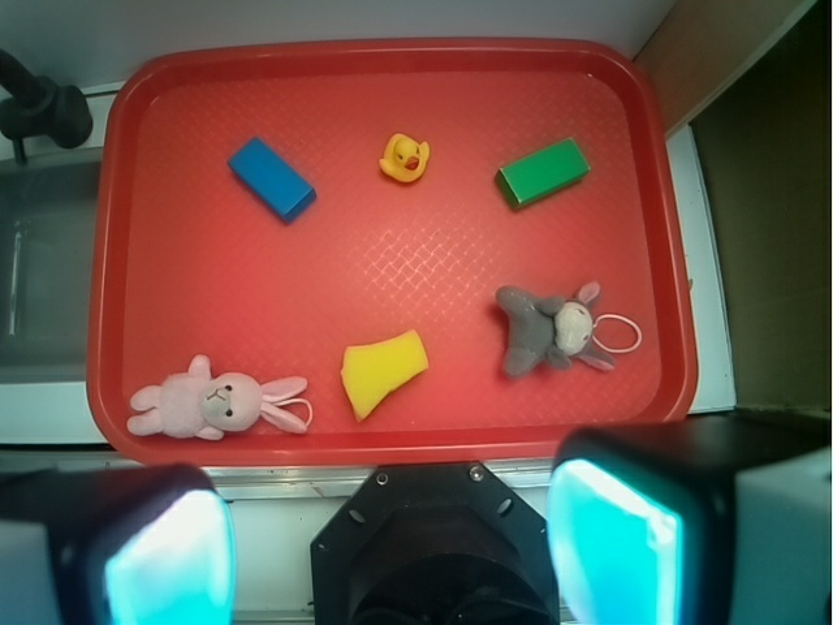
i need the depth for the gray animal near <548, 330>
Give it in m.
about 0.276m
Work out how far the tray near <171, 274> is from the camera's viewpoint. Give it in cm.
about 29.5cm
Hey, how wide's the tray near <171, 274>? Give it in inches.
about 15.9in
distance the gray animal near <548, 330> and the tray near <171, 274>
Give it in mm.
about 259mm
